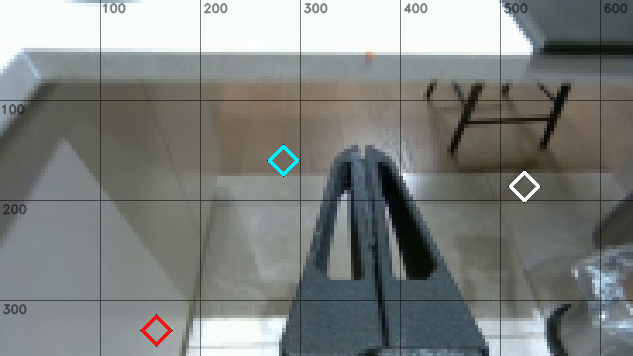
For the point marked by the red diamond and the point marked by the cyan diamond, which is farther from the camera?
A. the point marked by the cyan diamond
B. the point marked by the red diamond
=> A. the point marked by the cyan diamond
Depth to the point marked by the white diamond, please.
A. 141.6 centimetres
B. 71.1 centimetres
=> A. 141.6 centimetres
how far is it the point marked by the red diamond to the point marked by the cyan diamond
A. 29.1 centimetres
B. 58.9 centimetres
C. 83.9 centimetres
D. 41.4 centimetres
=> C. 83.9 centimetres
